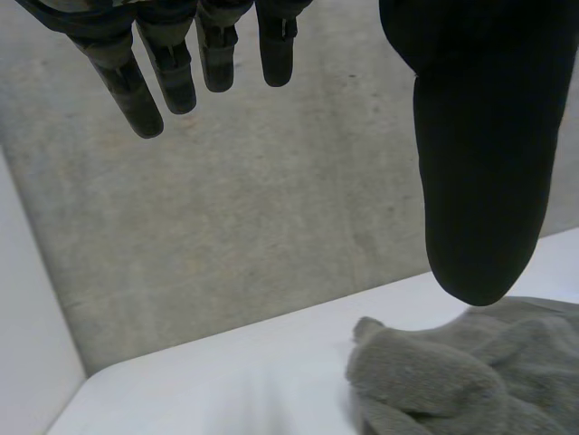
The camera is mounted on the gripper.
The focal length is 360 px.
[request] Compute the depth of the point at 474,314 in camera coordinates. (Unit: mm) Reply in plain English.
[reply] The depth is 525 mm.
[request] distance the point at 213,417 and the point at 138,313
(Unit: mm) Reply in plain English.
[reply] Approximately 271 mm.
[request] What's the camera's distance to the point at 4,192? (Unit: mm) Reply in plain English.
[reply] It's 601 mm away.
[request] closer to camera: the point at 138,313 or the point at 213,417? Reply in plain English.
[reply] It looks like the point at 213,417 is nearer.
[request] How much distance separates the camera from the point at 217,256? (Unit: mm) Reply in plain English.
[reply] 694 mm or so.
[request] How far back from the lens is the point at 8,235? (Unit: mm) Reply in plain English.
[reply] Somewhere near 573 mm.
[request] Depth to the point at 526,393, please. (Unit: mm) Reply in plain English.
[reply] About 369 mm.
